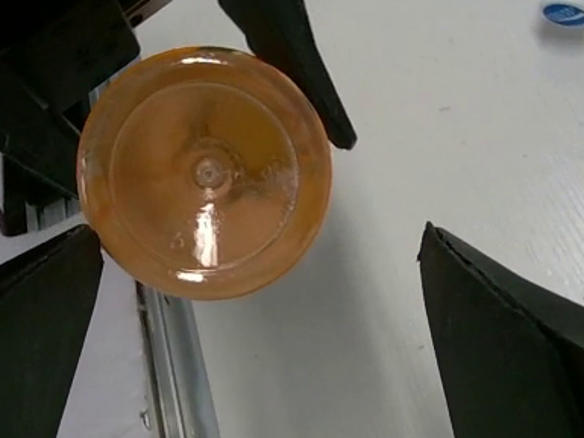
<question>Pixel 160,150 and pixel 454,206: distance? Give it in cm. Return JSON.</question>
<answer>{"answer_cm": 23.8}</answer>
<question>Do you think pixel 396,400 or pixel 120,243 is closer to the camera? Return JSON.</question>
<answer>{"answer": "pixel 120,243"}</answer>
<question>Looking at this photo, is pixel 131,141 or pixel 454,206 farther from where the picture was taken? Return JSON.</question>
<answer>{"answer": "pixel 454,206"}</answer>
